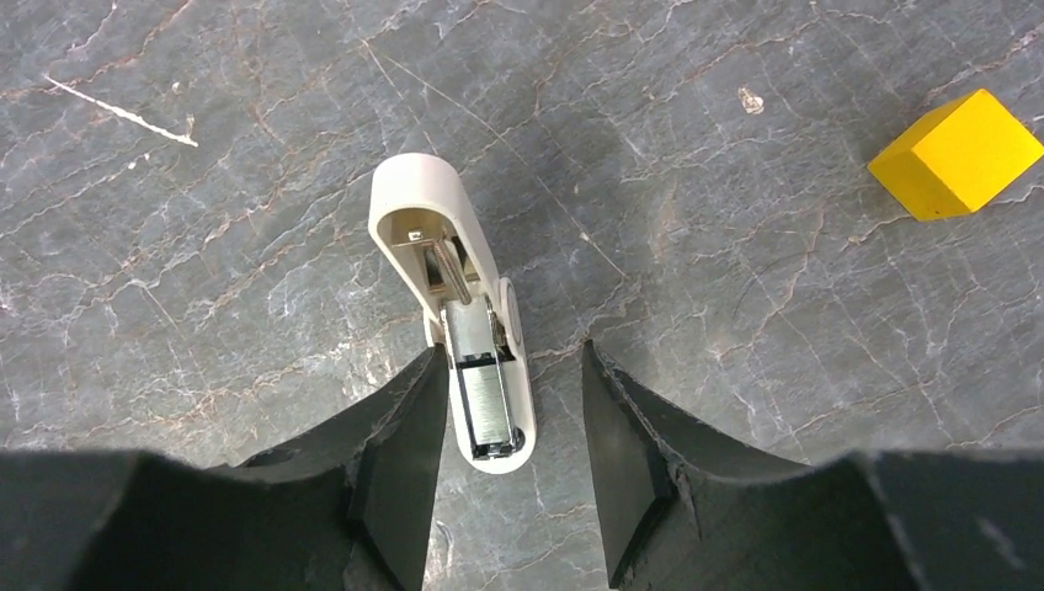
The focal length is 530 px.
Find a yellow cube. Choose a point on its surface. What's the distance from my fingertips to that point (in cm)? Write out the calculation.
Where the fingertips would meet: pixel (513, 357), depth ~ 15.0 cm
Yellow cube: pixel (965, 150), depth ~ 14.7 cm
Ahead = object depth - fingertip depth = 14.7 - 15.0 = -0.3 cm
Right of the fingertips ~ 12.6 cm
Down from the fingertips ~ -5.8 cm
Straight-line distance = sqrt(ahead**2 + right**2 + down**2) = sqrt((-0.3)**2 + 12.6**2 + (-5.8)**2) = 13.9 cm
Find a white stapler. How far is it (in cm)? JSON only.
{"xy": [425, 230], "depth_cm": 12.7}
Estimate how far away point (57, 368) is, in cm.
20.8
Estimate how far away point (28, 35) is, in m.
0.204
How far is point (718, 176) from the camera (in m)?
0.178
